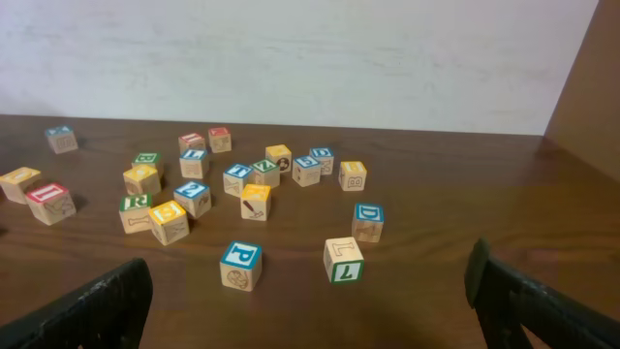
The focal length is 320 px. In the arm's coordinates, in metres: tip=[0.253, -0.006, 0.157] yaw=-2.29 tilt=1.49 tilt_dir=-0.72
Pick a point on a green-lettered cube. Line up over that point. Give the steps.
Green-lettered cube: at (344, 259)
Going straight down, the gripper lands: below the image
Error right in the image ≈ 0.039 m
Error up in the image ≈ 0.147 m
Image right, in the arm's axes = (cos(yaw), sin(yaw)) = (cos(-2.29), sin(-2.29)) = (-0.659, -0.752)
Image up, in the arm's axes = (-sin(yaw), cos(yaw)) = (0.752, -0.659)
Move = error right · image right + error up · image up = 0.039 · (-0.659, -0.752) + 0.147 · (0.752, -0.659) = (0.085, -0.126) m
Target = tip + move = (0.253, -0.006) + (0.085, -0.126) = (0.338, -0.132) m
Distance to move = √(0.085² + (-0.126)²) = 0.152 m
Lined up before the move (within 0.02 m)? 0.152 ≥ 0.02, so no
